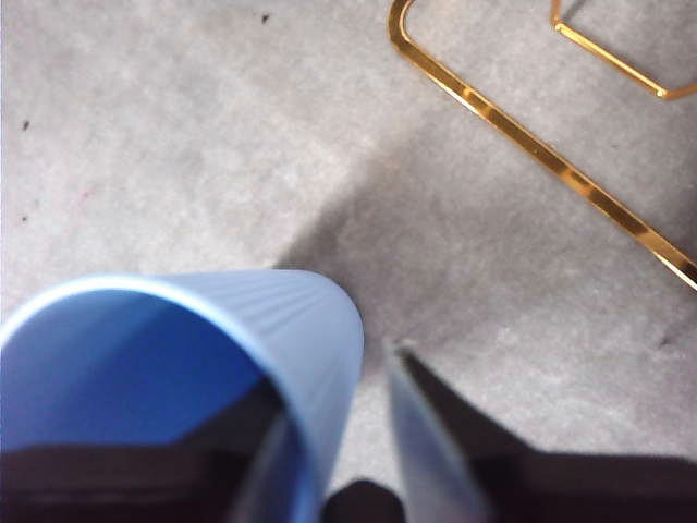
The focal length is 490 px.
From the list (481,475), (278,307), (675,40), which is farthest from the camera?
(675,40)

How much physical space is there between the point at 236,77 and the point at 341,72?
1.68 inches

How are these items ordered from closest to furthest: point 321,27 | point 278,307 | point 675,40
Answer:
point 278,307, point 675,40, point 321,27

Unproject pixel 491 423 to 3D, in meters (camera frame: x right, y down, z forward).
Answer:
(0.025, 0.030, 0.091)

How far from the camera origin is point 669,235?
0.555 ft

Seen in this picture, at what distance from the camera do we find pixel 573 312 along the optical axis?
7.05 inches

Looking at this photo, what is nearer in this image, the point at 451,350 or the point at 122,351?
the point at 122,351

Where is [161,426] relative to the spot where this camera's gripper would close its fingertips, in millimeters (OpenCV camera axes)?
(-60, 25, 18)

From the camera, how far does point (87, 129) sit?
8.38 inches

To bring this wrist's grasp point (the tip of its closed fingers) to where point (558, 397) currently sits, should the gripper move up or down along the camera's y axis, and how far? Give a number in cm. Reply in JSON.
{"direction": "down", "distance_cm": 2.5}

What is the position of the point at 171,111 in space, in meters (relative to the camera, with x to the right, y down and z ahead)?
(-0.076, -0.061, 0.203)

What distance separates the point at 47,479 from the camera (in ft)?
0.173

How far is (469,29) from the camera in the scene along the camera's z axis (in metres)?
0.174

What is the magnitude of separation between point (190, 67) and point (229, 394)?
0.131 metres

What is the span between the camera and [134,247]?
21.6 centimetres

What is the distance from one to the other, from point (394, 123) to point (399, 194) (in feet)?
0.086

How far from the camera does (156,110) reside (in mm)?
204

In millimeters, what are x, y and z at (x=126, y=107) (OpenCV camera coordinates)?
(-97, -64, 207)

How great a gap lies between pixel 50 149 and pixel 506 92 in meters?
0.194

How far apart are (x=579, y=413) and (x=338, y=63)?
0.159 metres

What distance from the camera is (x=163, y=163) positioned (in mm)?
207

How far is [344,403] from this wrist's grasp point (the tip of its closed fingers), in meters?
0.021

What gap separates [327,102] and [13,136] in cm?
14.7

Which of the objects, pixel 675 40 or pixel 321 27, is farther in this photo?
pixel 321 27

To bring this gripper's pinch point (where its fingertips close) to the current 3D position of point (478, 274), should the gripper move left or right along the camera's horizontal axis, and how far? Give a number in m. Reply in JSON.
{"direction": "right", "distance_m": 0.046}

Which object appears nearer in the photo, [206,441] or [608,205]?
[206,441]

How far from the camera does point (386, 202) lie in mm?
189
